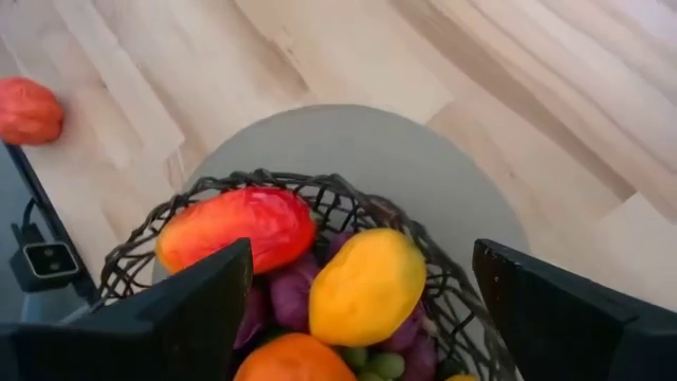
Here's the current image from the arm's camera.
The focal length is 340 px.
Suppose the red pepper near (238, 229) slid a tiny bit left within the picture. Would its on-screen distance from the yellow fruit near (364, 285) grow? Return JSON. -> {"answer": "yes"}
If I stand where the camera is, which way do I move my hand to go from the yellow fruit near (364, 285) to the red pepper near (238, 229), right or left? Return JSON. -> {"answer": "left"}
